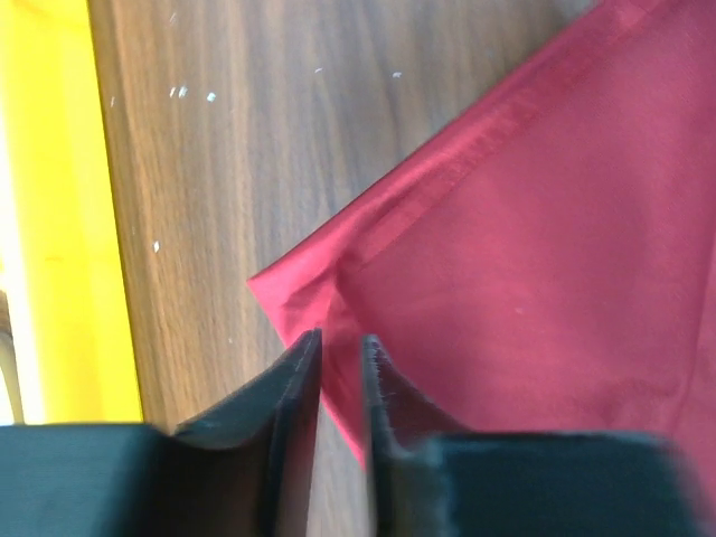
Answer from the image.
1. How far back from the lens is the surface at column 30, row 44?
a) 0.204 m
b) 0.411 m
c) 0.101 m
a) 0.204 m
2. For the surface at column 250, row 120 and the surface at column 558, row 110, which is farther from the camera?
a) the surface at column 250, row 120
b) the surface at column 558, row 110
a) the surface at column 250, row 120
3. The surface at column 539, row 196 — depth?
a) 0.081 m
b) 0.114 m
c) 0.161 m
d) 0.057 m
c) 0.161 m
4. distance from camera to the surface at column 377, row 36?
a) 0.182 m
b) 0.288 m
a) 0.182 m
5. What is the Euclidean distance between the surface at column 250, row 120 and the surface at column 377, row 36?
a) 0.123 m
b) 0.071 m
b) 0.071 m
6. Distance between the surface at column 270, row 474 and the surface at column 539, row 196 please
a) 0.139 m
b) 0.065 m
a) 0.139 m
